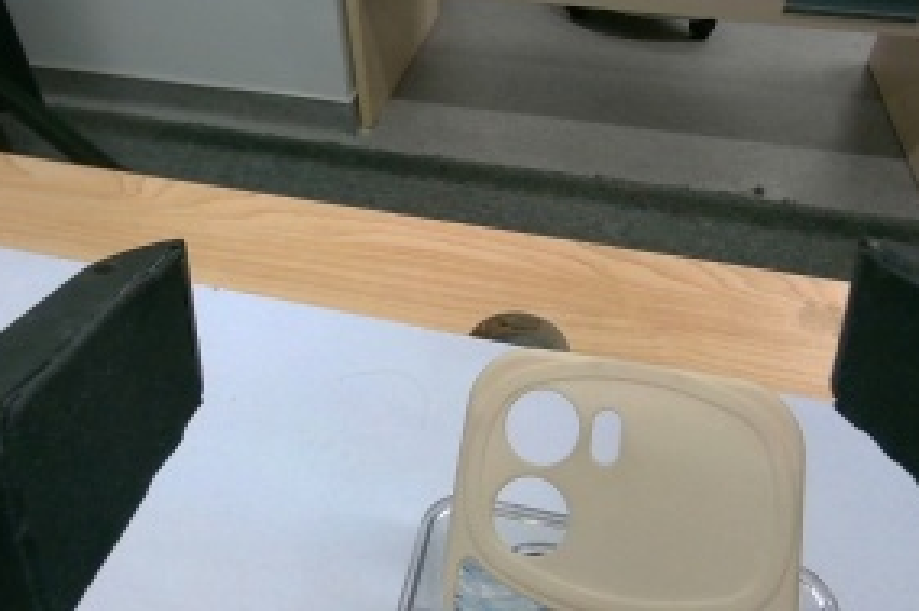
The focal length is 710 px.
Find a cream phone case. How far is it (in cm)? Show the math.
Pixel: (629, 480)
Opposite edges: (457, 478), (799, 488)
Apparent size = sqrt((799 - 457)^2 + (488 - 478)^2) = 342 px
True size ≈ 8.1 cm
Distance from the camera = focal length * true size / apparent size = 710 * 8.1 / 342 = 16.8 cm
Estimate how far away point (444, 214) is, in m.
1.370
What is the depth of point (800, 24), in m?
1.216
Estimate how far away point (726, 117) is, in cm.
160.4
